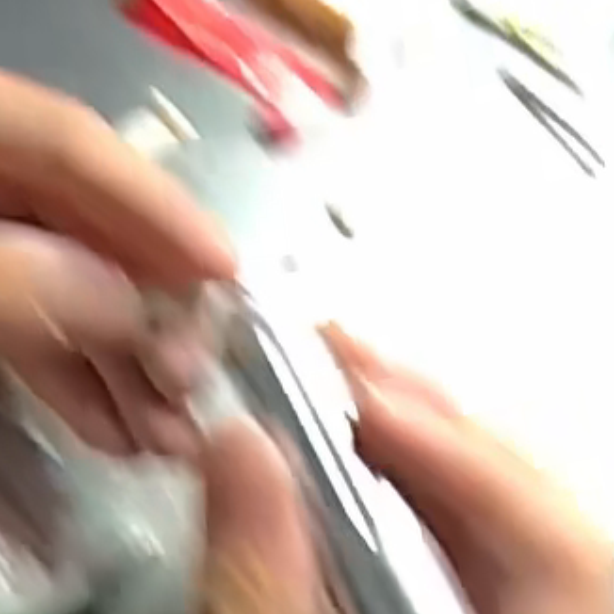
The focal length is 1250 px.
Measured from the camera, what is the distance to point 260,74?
333 millimetres

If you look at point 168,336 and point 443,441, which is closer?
point 443,441

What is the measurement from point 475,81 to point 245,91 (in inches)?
2.43

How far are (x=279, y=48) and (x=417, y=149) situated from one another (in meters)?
0.046

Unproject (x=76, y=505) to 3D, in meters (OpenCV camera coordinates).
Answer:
(-0.051, 0.044, 0.272)

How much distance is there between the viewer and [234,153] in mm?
331

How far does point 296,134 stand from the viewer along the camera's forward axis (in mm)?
331

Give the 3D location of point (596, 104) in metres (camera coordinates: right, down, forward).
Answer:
(0.083, -0.057, 0.366)

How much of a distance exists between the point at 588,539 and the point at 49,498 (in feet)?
0.432

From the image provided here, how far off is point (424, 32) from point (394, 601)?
0.638 feet

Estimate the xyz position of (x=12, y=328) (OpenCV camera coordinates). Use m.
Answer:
(-0.054, 0.004, 0.231)

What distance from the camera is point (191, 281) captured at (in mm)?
228

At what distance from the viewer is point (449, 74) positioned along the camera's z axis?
0.342 meters

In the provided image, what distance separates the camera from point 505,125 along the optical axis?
13.64 inches

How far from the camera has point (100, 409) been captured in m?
0.244

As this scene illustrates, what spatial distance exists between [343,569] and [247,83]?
0.177 meters

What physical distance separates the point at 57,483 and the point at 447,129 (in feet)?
0.482

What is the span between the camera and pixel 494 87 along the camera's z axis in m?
0.339

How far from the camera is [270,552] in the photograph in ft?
0.608
